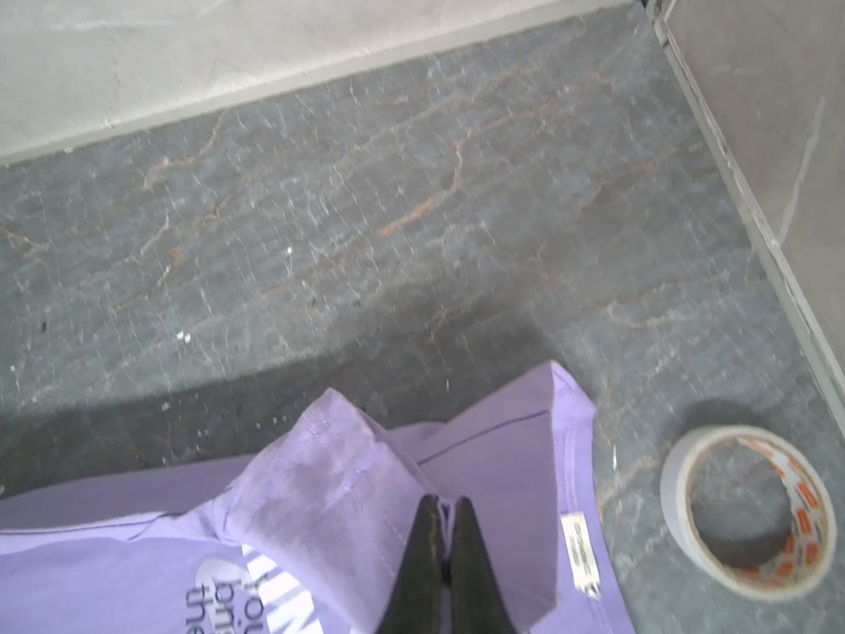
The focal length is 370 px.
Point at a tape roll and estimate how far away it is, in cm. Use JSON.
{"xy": [778, 582], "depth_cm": 22.3}
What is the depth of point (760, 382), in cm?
26.8
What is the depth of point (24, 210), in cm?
35.9
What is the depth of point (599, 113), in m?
0.336
